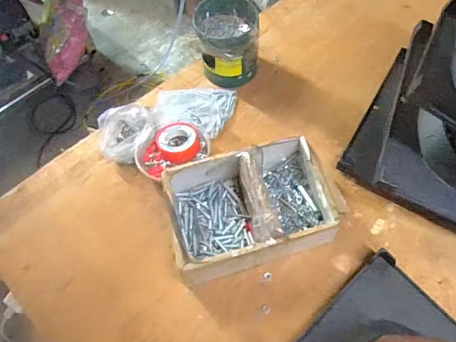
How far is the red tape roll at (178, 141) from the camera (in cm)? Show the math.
Edges: (154, 142), (201, 142)
Actual span: about 7.5 cm
Apparent span = 201 - 154 = 47 px
Focal length: about 400 px
Depth = focal length * actual span / apparent span = 400 * 7.5 / 47 = 63.8 cm
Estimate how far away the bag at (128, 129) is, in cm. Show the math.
Edges: (132, 103), (131, 164)
Actual span: about 10.2 cm
Apparent span = sqrt((132 - 131)^2 + (164 - 103)^2) = 61 px
Depth = focal length * actual span / apparent span = 400 * 10.2 / 61 = 66.9 cm
